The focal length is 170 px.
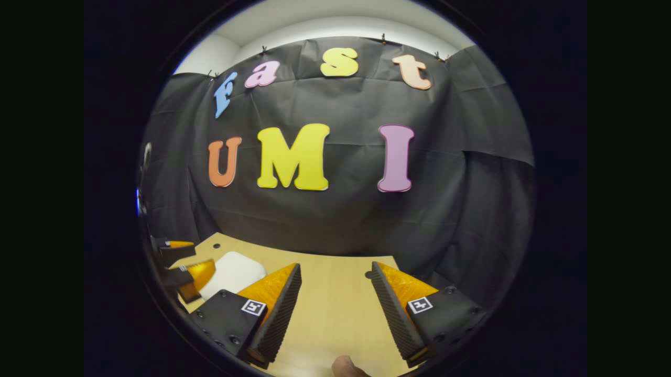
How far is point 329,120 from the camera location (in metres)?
0.645

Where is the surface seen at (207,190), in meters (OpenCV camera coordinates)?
(-0.717, -0.089, 0.797)

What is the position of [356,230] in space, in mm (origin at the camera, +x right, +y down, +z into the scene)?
(111, 130, 767)

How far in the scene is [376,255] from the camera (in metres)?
0.799

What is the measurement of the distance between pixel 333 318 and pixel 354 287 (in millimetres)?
186

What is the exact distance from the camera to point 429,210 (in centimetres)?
72.3

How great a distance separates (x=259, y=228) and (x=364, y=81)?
0.949 metres

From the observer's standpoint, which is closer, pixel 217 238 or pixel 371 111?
pixel 371 111

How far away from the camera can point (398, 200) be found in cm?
71.7

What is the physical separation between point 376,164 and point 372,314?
2.112 feet

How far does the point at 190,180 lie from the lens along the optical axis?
786mm

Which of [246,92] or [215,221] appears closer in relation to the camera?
[246,92]

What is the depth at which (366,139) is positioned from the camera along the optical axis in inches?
25.57

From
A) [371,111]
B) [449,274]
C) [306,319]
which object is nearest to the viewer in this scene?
[306,319]

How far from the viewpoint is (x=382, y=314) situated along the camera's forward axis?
0.445 metres

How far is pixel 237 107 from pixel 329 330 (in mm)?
1175

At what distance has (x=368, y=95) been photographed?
0.606 m

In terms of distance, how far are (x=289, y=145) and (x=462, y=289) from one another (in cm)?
125.8

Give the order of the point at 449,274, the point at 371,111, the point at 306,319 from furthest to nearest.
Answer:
1. the point at 449,274
2. the point at 371,111
3. the point at 306,319

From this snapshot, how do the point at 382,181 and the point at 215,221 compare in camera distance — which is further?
the point at 215,221

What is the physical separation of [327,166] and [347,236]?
1.195ft

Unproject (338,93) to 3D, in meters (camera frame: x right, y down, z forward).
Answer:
(0.030, -0.552, 0.614)

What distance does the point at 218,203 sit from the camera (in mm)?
805
